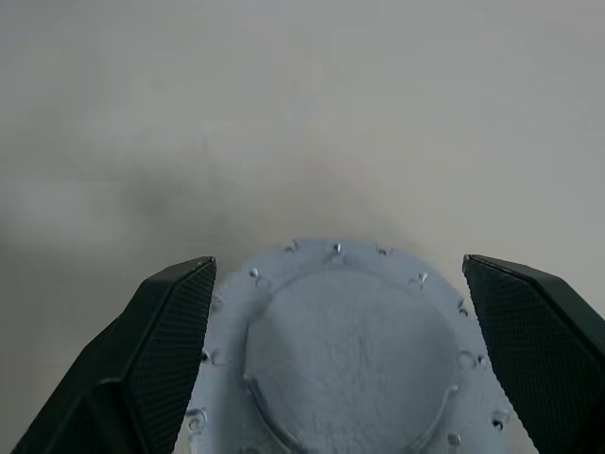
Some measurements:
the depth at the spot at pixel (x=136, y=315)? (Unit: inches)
2.6in.

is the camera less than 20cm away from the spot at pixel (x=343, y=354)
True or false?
True.

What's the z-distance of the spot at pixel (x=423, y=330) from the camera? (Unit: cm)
11.3cm.

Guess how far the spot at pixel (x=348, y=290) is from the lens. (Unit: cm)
12.1cm.

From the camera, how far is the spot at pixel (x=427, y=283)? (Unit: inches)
4.9in.

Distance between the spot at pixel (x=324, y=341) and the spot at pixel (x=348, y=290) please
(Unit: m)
0.019m.

